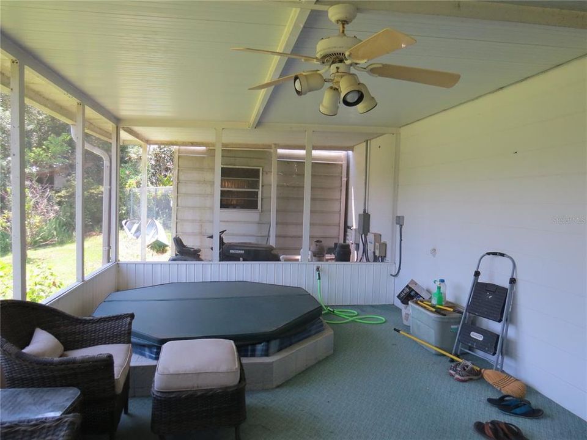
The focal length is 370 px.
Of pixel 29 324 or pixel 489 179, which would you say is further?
pixel 489 179

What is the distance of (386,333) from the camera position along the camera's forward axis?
14.6 ft

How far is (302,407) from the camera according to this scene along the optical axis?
9.34ft

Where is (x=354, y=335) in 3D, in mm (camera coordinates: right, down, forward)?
(714, 1360, 4359)

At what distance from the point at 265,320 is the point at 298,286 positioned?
79.3 inches

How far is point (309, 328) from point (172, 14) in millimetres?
2934

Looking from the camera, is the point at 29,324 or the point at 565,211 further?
the point at 565,211

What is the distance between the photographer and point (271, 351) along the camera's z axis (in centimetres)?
326

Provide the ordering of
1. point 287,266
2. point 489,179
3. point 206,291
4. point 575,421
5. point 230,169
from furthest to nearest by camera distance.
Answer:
point 230,169 > point 287,266 > point 206,291 > point 489,179 > point 575,421

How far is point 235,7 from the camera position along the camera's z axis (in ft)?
7.10

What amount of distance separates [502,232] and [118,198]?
195 inches

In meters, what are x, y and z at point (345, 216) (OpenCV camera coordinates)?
(1.09, -0.08, 7.83)

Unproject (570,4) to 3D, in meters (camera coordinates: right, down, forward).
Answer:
(1.55, -1.21, 2.08)

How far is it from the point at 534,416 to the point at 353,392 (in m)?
1.32

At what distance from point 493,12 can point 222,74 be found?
7.26 feet

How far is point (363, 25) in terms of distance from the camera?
7.87 feet

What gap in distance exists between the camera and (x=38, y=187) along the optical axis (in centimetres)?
413

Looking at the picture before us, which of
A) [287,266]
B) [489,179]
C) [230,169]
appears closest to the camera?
[489,179]

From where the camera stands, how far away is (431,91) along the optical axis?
376cm

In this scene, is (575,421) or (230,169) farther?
(230,169)

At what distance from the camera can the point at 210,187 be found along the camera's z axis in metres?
7.96

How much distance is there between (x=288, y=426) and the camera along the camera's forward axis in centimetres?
260

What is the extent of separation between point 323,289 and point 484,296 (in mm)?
2427
